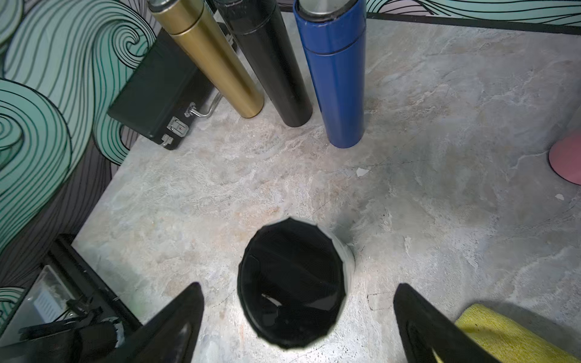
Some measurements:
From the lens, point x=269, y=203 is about 15 in away.
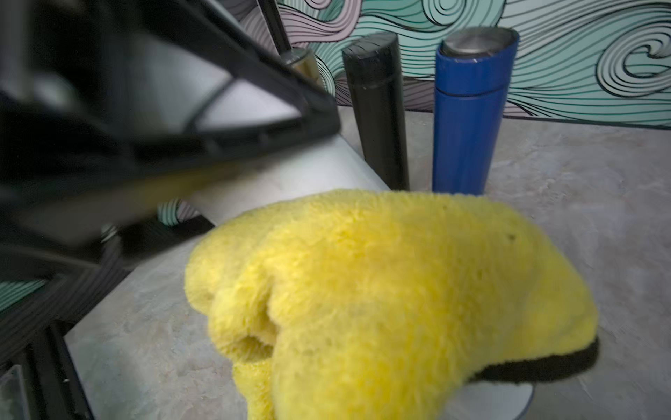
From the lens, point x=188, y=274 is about 3 in away.
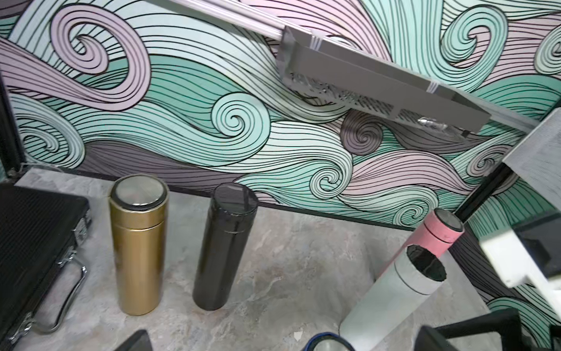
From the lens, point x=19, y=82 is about 20 in away.
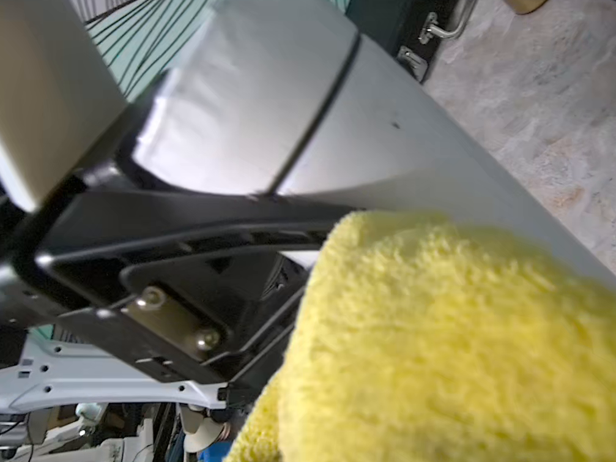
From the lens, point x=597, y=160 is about 12 in away.
